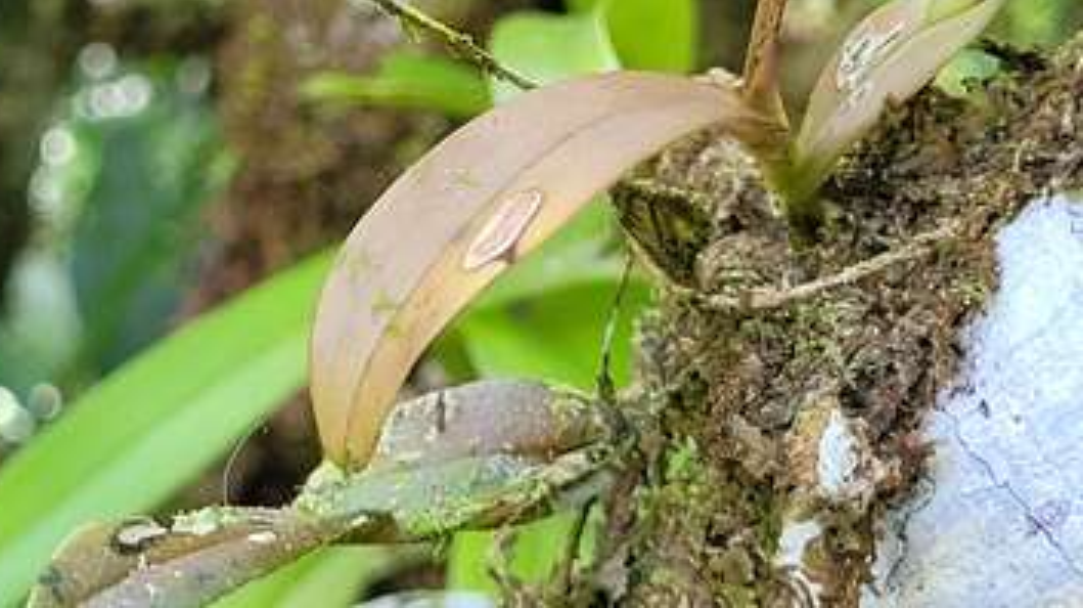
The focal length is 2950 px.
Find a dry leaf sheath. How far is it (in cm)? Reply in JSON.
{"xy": [480, 225], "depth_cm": 28.3}
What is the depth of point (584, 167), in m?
0.283
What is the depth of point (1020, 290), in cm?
27.1
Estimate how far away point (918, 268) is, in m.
0.282
